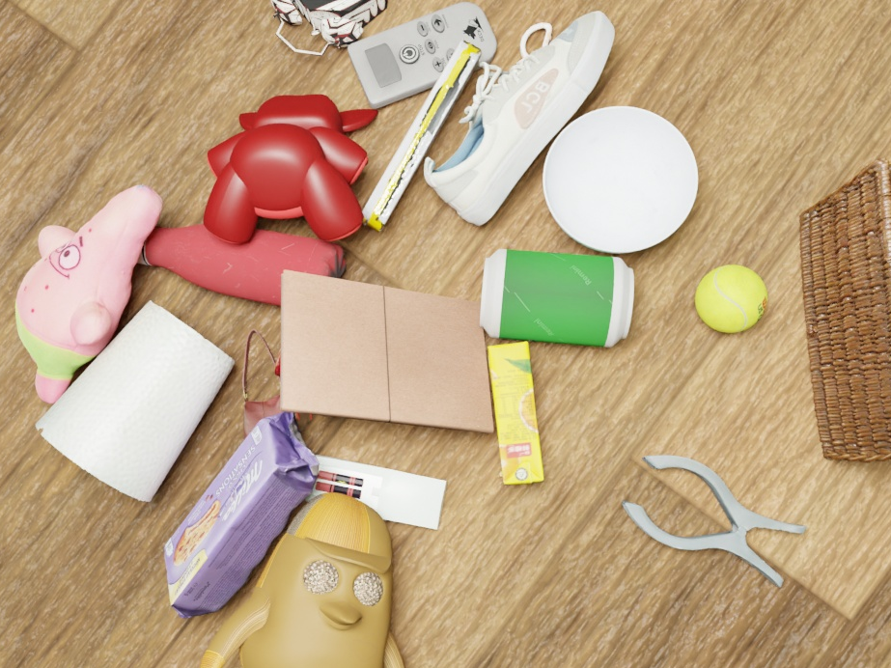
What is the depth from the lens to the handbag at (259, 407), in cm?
91.6
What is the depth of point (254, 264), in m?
0.876
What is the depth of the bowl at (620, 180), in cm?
87.6
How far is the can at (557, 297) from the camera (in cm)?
86.2
